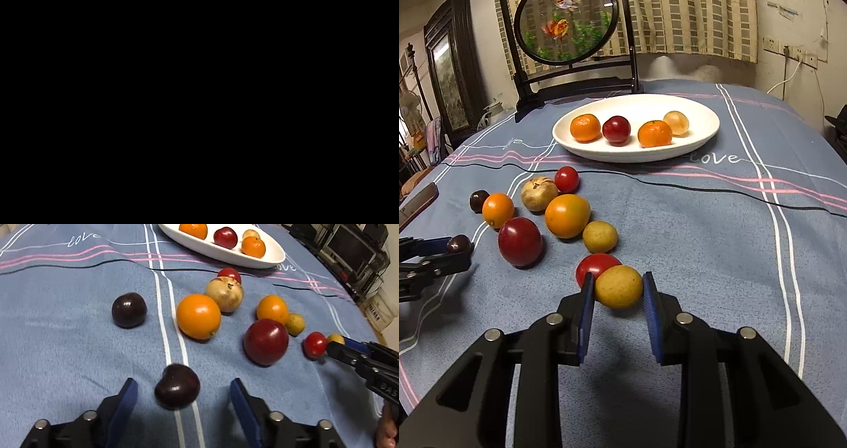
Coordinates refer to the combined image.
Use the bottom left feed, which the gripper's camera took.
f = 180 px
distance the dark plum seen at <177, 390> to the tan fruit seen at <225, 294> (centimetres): 10.6
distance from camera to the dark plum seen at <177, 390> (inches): 4.2
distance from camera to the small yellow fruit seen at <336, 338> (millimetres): 158
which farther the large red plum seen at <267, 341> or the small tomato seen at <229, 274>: small tomato
